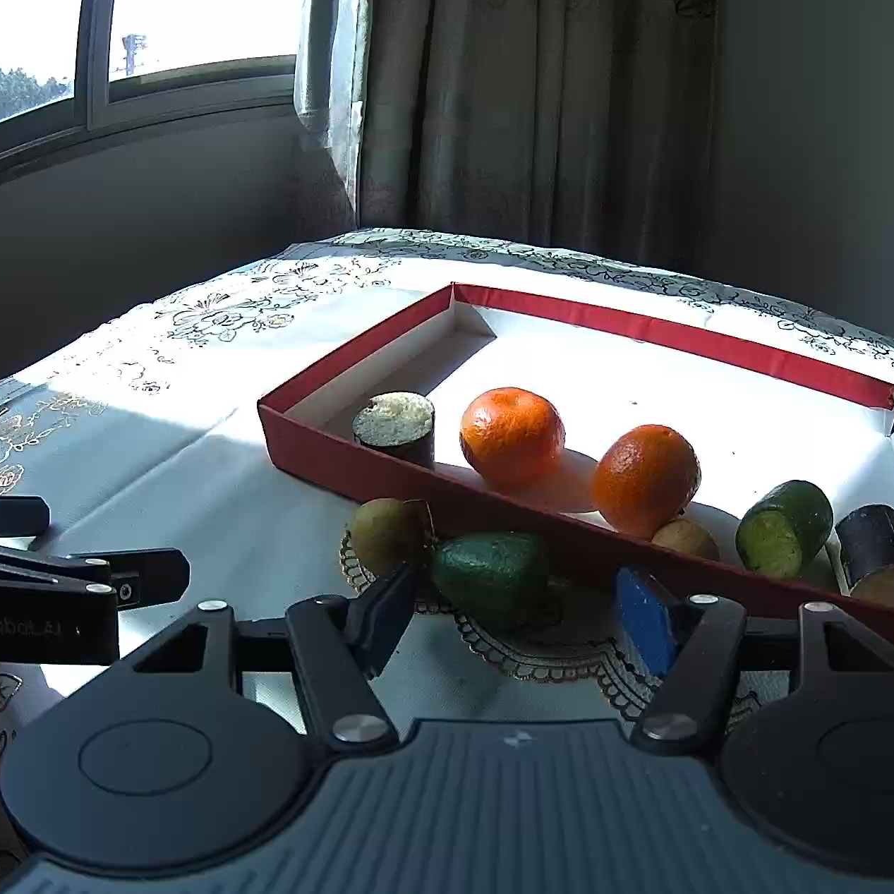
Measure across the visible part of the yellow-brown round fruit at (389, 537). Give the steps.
Actual size ~ 2.8 cm
Endpoints: (351, 545), (430, 529)
Apparent size = sqrt((430 - 351)**2 + (545 - 529)**2) = 81 px
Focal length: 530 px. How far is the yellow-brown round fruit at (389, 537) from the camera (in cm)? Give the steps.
Depth = focal length * actual size / apparent size = 530 * 2.8 / 81 = 18.3 cm
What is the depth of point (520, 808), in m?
0.044
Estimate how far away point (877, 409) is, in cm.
27.8
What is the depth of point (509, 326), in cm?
35.3
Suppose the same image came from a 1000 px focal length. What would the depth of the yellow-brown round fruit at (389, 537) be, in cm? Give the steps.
Depth = focal length * actual size / apparent size = 1000 * 2.8 / 81 = 34.6 cm
